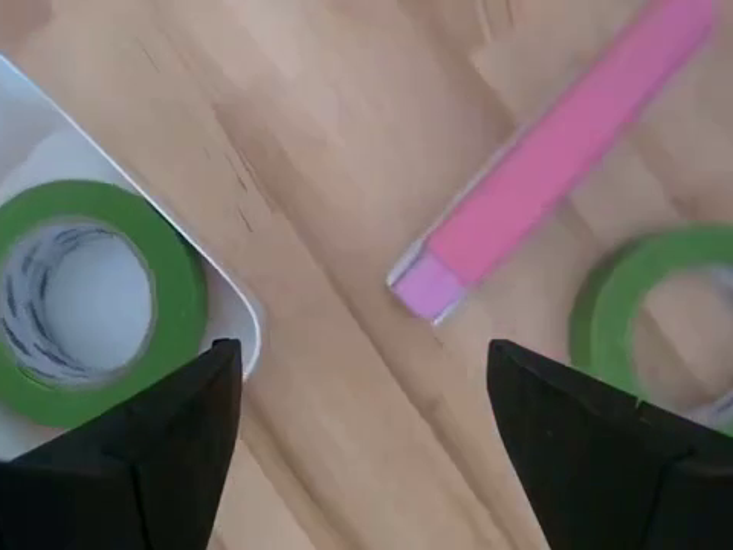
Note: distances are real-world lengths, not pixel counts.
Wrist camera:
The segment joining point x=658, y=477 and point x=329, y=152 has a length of 25 centimetres.
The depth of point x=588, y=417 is 7 centimetres.
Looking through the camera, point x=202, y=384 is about 8 centimetres away.
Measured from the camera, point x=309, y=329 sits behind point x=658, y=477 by 22 centimetres.
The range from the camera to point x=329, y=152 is 29 centimetres.
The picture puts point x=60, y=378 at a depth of 23 centimetres.
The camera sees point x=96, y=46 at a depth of 29 centimetres.
